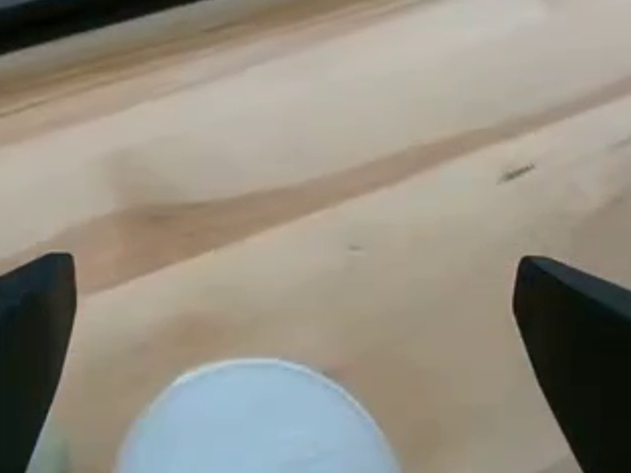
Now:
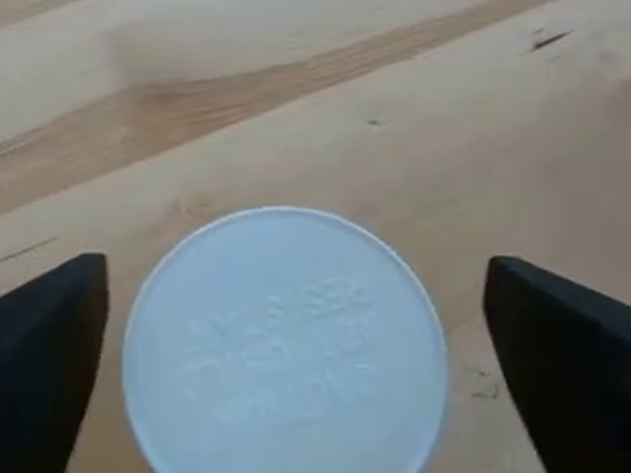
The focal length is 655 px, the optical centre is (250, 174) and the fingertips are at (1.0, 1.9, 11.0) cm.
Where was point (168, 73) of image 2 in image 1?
[164, 194]
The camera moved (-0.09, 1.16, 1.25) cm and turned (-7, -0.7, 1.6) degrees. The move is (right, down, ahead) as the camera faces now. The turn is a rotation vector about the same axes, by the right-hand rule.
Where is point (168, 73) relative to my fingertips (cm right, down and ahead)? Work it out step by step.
Same point in image 1: (164, 194)
Lens distortion: small
With the camera's turn undone = (164, 194) rotated by (7, 0.7, -1.6) degrees = (171, 116)
Parallax in y = 116 - 73 = 43 px
Pixels from centre = 116 - 174 = -58 px
Depth = (focal length * move down - pixels from centre * move ahead) / parallax = (655 * 1.16 - (-58) * 1.25) / 43 = (759.8 - (-72.5)) / 43 = 832.3 / 43 = 19.4 cm
Right of the camera = (x - centre x) * depth / focal length = (168 - 250) * 19.4 / 655 = -2.4 cm
Down from the camera = (y - centre y) * depth / focal length = (73 - 174) * 19.4 / 655 = -3.0 cm
Offset = (right, down, depth) - fingertips = (-2.4, -3.0, 19.4) - (1.0, 1.9, 11.0) = (-3.4, -4.9, 8.4) cm
Would the fingertips close on that exact spot? no
